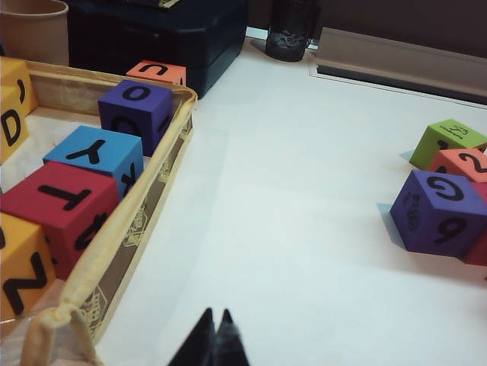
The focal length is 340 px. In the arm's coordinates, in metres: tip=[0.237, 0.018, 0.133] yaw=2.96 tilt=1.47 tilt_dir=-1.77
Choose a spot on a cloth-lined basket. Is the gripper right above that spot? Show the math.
Cloth-lined basket: at (183, 115)
Going straight down, the gripper lands: below the image
Error right in the image: about -0.049 m
Error up in the image: about 0.247 m
Image right, in the arm's axes = (cos(yaw), sin(yaw)) = (cos(2.96), sin(2.96)) = (-0.984, 0.181)
Image up, in the arm's axes = (-sin(yaw), cos(yaw)) = (-0.181, -0.984)
Move = error right * image right + error up * image up = -0.049 * (-0.984, 0.181) + 0.247 * (-0.181, -0.984) = (0.004, -0.252) m
New position = tip + move = (0.237, 0.018) + (0.004, -0.252) = (0.241, -0.234) m
Length of the move = sqrt(0.004^2 + (-0.252)^2) = 0.252 m
Lined up (within 0.02 m)? 0.252 >= 0.02, so no
